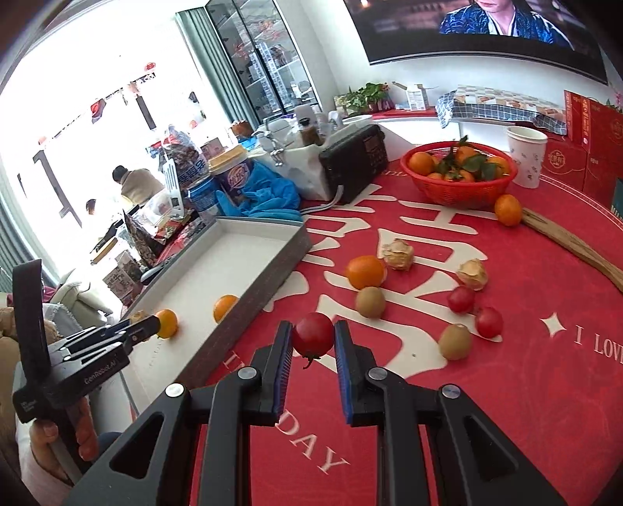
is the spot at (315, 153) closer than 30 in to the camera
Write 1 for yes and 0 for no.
1
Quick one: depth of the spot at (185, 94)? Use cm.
273.2
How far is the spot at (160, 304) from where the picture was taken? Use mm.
329
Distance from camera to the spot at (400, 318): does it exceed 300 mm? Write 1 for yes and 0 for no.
0
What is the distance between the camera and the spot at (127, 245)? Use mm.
591
